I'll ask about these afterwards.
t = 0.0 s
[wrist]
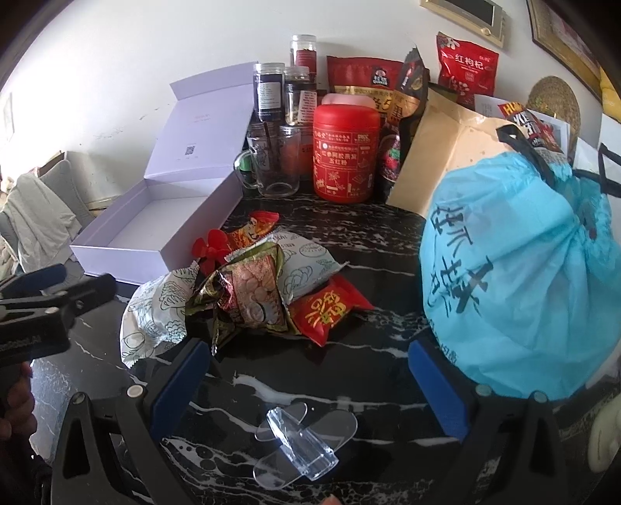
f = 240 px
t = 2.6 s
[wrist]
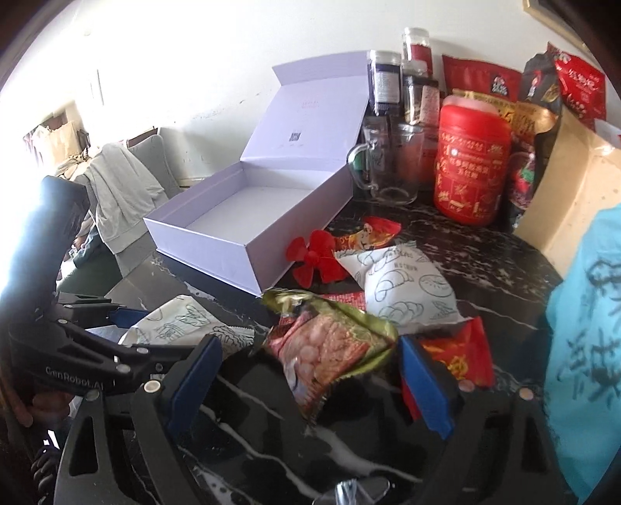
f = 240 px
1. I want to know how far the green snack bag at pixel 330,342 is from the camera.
approximately 11.8 cm
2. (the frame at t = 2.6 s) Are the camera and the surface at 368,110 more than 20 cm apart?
yes
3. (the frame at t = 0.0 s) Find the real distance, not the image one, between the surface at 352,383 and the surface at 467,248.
approximately 13.0 cm
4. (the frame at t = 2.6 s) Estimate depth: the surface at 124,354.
approximately 8.3 cm
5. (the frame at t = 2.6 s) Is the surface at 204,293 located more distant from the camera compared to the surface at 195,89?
no
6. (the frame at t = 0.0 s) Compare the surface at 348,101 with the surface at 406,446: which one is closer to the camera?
the surface at 406,446
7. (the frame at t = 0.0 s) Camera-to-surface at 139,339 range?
approximately 15.9 cm
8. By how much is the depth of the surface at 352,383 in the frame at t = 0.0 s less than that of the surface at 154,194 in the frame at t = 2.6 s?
60.0 cm
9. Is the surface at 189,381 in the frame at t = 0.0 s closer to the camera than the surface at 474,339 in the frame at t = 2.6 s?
yes
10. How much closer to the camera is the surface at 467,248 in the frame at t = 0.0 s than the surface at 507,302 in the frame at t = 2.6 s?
4.6 cm
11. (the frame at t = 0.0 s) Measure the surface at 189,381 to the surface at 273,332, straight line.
approximately 12.4 cm
